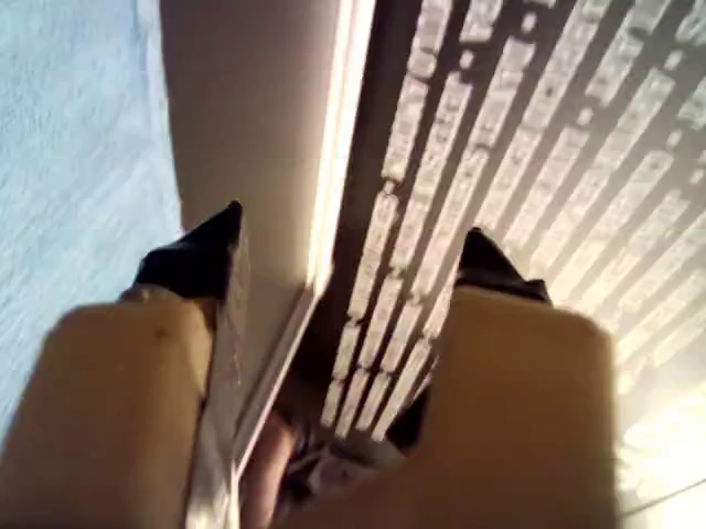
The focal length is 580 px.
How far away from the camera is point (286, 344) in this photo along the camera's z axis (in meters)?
0.775
